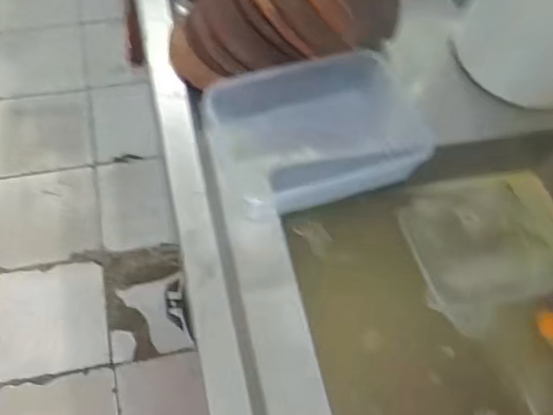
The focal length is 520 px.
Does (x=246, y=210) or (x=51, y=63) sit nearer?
(x=246, y=210)

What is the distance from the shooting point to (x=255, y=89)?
2.321 feet

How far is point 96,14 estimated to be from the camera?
6.115 feet

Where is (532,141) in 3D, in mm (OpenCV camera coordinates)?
(363, -96, 802)

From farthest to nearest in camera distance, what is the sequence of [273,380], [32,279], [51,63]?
[51,63]
[32,279]
[273,380]

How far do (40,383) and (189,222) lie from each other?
0.948m

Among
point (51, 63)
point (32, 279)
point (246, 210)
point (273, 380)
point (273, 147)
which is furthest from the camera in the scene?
point (51, 63)

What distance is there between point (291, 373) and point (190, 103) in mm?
362

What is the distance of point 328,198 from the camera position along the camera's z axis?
666 mm

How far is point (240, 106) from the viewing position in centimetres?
69.4

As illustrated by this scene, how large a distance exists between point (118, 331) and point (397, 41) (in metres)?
0.977

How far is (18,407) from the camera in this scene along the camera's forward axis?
1237mm

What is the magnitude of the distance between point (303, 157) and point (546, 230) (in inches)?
15.61

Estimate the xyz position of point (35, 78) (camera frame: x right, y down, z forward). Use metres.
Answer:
(-0.825, -0.441, 1.702)

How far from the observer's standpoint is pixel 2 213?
4.707 feet

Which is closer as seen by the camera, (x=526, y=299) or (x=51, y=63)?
(x=526, y=299)

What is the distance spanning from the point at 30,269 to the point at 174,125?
985 millimetres

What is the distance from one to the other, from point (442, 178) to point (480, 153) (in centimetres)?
6.6

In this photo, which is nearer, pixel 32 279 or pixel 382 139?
pixel 382 139

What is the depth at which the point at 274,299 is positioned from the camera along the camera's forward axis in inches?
23.02

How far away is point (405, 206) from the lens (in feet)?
2.677

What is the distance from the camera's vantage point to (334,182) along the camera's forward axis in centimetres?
65.9

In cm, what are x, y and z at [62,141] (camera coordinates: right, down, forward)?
(-67.2, -20.9, 157.5)
